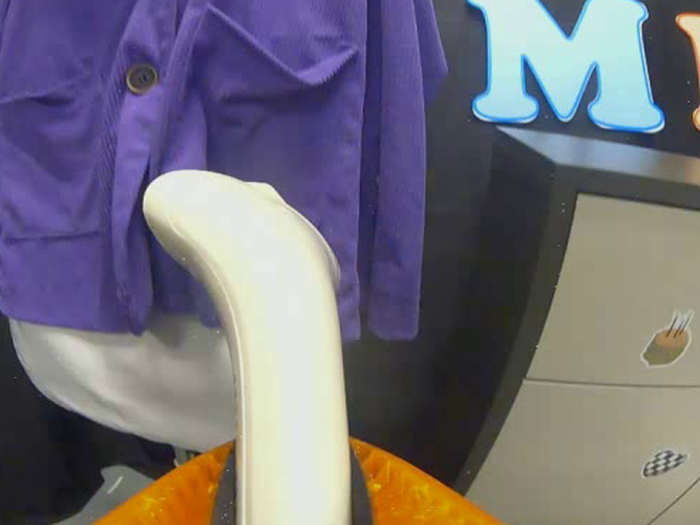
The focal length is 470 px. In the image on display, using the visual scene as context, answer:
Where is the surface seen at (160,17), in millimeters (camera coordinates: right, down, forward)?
(-125, -193, 258)

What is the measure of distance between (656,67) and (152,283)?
2.992ft

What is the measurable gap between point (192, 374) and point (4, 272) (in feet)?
0.68

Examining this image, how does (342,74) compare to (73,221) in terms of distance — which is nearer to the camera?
(342,74)

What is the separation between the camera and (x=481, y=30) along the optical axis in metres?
0.73

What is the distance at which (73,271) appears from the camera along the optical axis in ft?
1.06

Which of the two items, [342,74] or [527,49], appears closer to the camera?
[342,74]

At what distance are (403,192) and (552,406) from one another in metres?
0.22

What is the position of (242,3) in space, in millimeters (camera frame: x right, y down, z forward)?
(-67, -199, 261)

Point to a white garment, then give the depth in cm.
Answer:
(134, 376), 35.1 cm

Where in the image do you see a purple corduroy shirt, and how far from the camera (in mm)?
(218, 71), 269 mm

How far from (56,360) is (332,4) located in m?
0.41

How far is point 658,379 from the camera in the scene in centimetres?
29.2

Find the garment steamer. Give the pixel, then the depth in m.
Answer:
(283, 397), 0.119 m

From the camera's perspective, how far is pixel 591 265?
270mm

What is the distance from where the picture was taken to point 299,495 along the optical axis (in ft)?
0.34

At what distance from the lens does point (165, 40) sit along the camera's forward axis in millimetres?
262

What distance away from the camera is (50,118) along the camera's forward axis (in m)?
0.31

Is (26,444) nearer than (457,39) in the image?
No

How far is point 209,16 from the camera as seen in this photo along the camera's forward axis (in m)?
0.25
